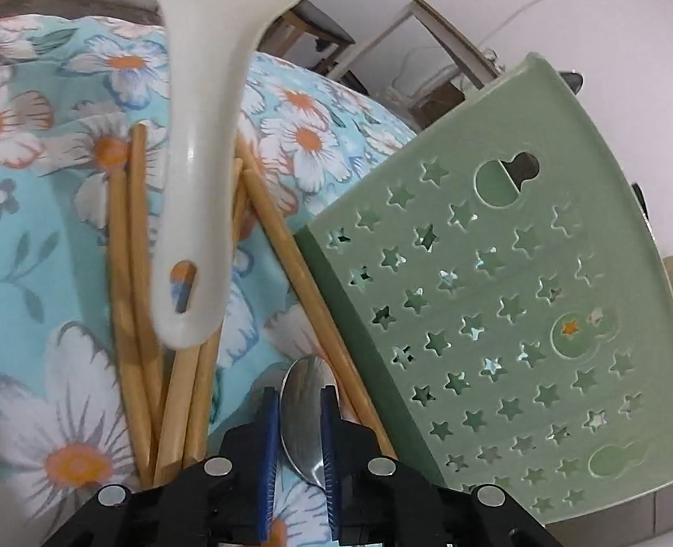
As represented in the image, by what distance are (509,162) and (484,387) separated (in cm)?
8.2

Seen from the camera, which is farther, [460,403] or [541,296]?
[460,403]

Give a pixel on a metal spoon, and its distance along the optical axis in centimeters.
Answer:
[306, 414], 11.6 centimeters

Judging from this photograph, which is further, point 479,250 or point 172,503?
point 479,250

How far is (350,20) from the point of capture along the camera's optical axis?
1.435m

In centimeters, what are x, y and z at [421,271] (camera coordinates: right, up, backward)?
(3.1, 0.1, -12.8)

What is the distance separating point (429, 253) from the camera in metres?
0.125

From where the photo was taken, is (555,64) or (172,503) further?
(555,64)

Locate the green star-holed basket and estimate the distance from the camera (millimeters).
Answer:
(524,294), 109 millimeters

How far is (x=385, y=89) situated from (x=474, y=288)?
1223 millimetres

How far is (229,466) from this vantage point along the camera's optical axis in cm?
7.1

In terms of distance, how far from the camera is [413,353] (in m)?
0.135

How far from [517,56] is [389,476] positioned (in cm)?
254.8

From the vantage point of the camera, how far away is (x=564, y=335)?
0.103 metres

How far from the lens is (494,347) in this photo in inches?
4.61

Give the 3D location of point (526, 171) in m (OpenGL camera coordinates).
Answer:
(0.063, 0.035, -0.102)

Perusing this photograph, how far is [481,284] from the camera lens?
0.117 m

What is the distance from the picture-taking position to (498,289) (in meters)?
0.114
